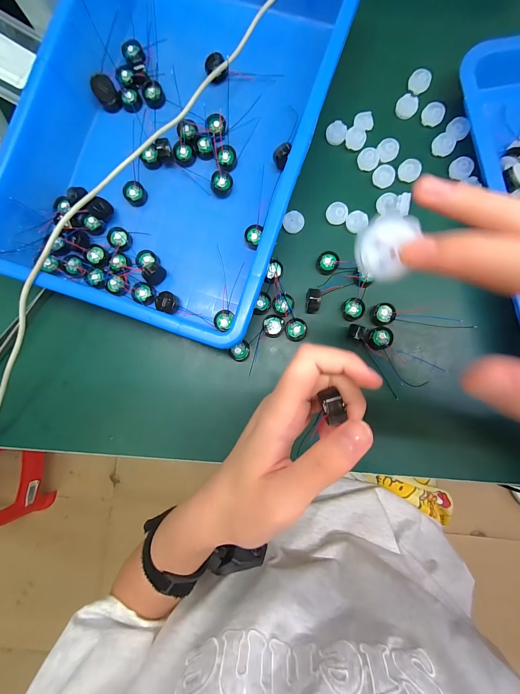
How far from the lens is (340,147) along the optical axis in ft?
0.945

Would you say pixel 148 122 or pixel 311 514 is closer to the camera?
pixel 148 122

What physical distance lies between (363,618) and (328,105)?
1.608 feet

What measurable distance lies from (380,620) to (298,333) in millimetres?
255

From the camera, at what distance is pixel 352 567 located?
0.289m

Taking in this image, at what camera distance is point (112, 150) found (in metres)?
0.306

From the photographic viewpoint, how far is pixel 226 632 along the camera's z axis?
21.2 centimetres

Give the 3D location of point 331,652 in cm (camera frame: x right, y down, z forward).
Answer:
(5.3, 22.7, 20.3)

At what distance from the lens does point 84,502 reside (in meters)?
0.981

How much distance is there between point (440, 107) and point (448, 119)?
0.014m

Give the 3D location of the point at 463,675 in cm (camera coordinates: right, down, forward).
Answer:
(13.5, 21.8, 18.2)

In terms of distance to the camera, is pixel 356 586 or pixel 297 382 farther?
pixel 356 586

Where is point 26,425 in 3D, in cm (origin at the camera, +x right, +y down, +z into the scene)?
(-23.6, 7.9, 27.7)

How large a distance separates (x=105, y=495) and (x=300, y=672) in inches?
39.69

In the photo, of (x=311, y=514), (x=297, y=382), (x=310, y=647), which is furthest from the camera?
(x=311, y=514)

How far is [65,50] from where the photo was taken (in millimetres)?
246

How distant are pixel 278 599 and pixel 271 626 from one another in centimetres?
2.0

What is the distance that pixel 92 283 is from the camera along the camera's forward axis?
0.273m

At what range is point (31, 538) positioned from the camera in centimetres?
92.8

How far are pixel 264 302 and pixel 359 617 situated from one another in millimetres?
293

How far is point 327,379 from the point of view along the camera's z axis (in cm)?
16.2

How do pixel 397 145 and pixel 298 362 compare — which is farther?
pixel 397 145

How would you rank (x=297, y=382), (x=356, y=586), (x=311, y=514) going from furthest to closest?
(x=311, y=514)
(x=356, y=586)
(x=297, y=382)
